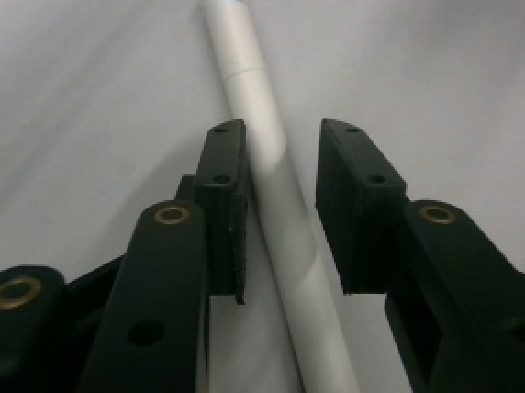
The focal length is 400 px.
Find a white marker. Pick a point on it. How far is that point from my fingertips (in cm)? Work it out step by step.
Where the fingertips would meet: pixel (272, 155), depth ≈ 10.8 cm
White marker: pixel (261, 136), depth ≈ 9.9 cm
Forward = object depth - fingertip depth = 9.9 - 10.8 = -0.9 cm
Right of the fingertips ≈ -0.3 cm
Down from the fingertips ≈ -0.4 cm
Total distance = sqrt(forward^2 + right^2 + down^2) = sqrt((-0.9)^2 + (-0.3)^2 + (-0.4)^2) = 1.0 cm
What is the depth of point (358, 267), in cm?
7.9
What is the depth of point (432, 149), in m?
0.129
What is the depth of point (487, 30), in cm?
14.3
